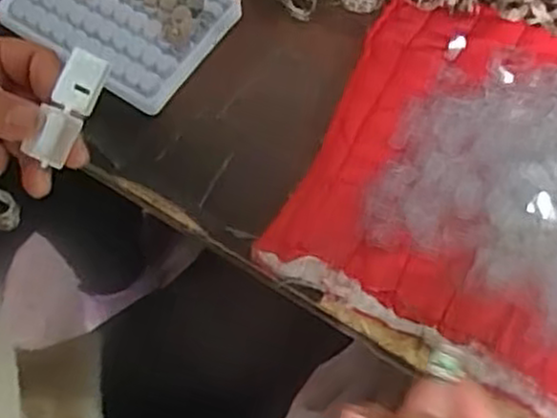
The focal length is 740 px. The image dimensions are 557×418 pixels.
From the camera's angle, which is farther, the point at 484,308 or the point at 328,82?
the point at 328,82

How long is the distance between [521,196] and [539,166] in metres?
0.02

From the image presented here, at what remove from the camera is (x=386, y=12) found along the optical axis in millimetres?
465

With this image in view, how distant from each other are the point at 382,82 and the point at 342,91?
2.5 centimetres

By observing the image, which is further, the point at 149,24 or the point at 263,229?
the point at 149,24

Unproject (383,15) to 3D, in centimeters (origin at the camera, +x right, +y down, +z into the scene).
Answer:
(6.6, -12.1, 46.4)

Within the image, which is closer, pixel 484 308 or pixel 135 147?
pixel 484 308

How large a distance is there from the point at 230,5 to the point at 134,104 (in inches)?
3.49

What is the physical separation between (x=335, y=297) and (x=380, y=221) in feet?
0.17

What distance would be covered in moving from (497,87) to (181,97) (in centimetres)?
18.9

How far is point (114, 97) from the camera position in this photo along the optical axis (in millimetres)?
446

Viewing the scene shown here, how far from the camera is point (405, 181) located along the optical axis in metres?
0.42

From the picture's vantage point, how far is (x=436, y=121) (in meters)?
0.44

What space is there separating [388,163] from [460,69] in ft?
0.26

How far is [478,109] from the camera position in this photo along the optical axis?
43.8 cm

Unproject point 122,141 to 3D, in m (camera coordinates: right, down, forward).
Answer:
(-0.093, -0.040, 0.438)

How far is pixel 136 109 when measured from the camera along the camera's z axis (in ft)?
1.46

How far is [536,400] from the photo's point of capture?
0.37m

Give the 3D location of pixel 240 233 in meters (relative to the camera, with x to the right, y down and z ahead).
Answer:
(-0.022, 0.014, 0.417)

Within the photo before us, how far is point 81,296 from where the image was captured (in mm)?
876

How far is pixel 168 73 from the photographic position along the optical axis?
1.454ft
